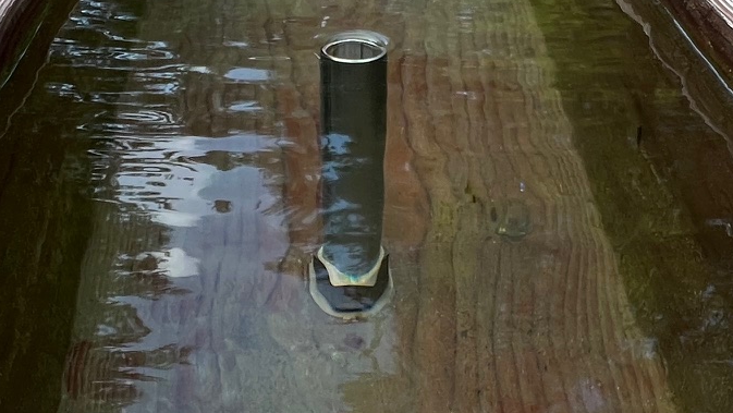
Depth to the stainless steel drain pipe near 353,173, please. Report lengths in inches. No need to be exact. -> About 32 in.
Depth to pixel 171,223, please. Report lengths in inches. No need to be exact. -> About 36 in.
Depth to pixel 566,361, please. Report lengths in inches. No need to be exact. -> About 32 in.
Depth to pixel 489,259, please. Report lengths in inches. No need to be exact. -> About 35 in.
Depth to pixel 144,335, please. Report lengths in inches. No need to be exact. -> About 33 in.
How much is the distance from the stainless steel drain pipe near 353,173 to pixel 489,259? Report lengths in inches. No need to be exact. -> About 5 in.
